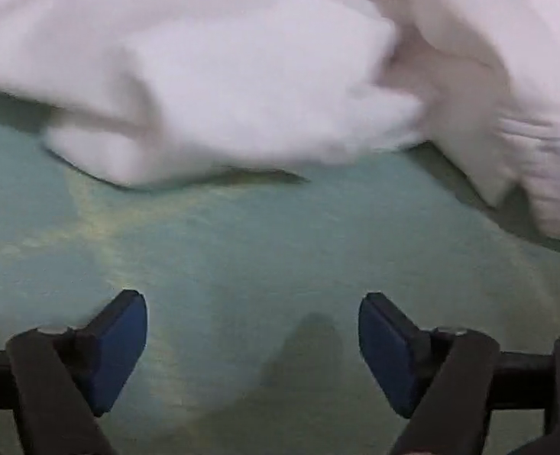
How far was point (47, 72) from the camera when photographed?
0.592 ft

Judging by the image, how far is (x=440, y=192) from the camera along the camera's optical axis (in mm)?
248

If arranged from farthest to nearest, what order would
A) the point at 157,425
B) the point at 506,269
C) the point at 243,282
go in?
the point at 506,269 > the point at 243,282 > the point at 157,425

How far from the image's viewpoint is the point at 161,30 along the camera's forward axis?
0.586 feet

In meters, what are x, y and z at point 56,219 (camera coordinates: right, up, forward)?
(-0.078, 0.002, 0.189)

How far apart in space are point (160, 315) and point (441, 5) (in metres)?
0.162

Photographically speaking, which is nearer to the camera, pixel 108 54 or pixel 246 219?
pixel 108 54

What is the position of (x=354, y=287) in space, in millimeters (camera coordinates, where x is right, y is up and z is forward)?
(27, -21, 202)

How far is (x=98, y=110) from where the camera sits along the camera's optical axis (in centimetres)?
18.2

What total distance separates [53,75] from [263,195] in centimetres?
9.1

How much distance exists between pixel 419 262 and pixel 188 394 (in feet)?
0.342

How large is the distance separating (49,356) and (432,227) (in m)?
0.174

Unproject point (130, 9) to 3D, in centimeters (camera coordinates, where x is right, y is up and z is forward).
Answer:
(-5.3, 7.7, 18.7)

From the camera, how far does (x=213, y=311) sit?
182 mm

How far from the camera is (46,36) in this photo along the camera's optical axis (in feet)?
0.605

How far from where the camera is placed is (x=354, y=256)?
0.212m

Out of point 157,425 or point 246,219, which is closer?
point 157,425

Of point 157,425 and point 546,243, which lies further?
point 546,243

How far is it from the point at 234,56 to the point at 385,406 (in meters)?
0.124

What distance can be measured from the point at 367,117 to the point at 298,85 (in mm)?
45

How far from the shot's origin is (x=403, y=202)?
238 mm

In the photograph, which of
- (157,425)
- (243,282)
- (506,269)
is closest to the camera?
(157,425)

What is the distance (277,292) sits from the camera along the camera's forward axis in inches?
7.60
